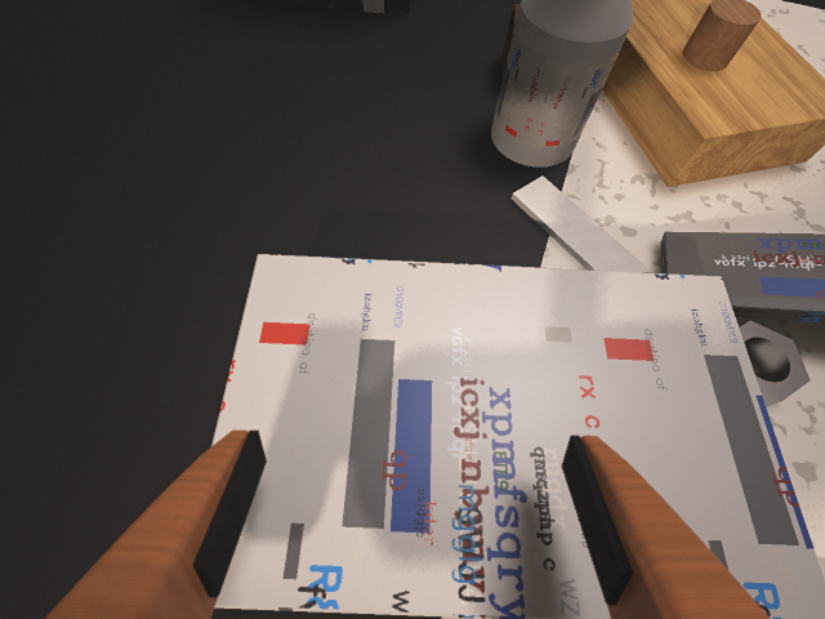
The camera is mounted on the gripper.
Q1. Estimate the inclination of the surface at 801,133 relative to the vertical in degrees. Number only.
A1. 0

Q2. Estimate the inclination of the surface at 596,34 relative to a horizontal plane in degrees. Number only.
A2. 58

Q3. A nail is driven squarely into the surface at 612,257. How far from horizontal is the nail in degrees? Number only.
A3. 90

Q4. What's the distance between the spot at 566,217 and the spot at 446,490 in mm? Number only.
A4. 165

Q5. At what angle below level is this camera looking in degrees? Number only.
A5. 63

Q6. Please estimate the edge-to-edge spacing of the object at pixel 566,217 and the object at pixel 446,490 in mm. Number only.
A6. 15

